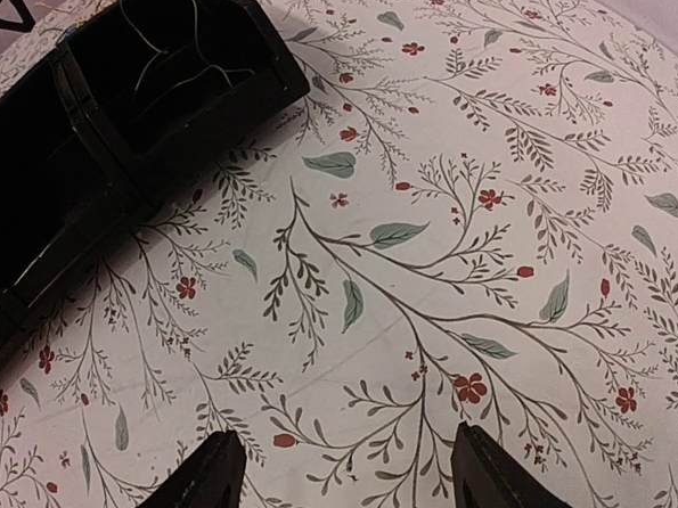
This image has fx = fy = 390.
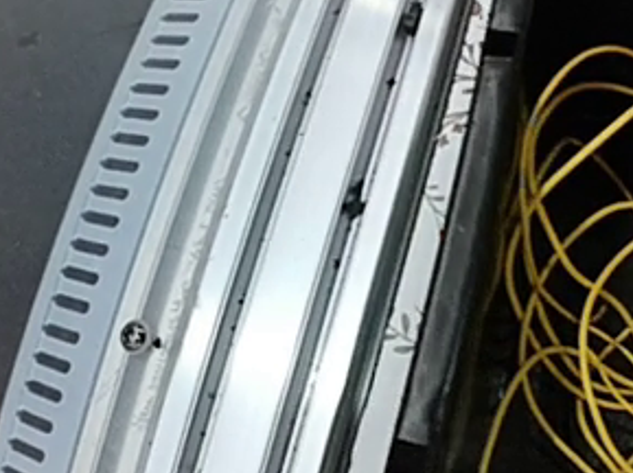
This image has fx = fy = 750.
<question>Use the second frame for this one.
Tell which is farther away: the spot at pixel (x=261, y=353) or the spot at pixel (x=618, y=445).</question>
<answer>The spot at pixel (x=261, y=353).</answer>
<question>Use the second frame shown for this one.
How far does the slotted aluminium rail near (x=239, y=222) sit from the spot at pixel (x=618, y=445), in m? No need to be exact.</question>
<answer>Approximately 0.14 m.</answer>
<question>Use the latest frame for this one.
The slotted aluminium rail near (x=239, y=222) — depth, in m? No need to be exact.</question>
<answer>Approximately 0.25 m.</answer>
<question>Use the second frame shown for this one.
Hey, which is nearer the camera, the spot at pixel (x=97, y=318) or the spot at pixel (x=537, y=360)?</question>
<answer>The spot at pixel (x=537, y=360).</answer>
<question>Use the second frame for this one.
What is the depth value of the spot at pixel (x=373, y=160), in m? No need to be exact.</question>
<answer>Approximately 0.24 m.</answer>
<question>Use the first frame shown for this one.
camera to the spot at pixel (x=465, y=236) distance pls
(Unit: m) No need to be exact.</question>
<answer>Approximately 0.20 m.</answer>
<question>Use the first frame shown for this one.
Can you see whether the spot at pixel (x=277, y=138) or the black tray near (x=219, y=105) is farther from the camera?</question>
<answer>The spot at pixel (x=277, y=138).</answer>
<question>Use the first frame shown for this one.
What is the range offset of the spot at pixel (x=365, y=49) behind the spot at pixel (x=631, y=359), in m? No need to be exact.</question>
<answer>Approximately 0.11 m.</answer>
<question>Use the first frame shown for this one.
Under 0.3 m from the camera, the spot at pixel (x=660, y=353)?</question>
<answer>Yes.</answer>
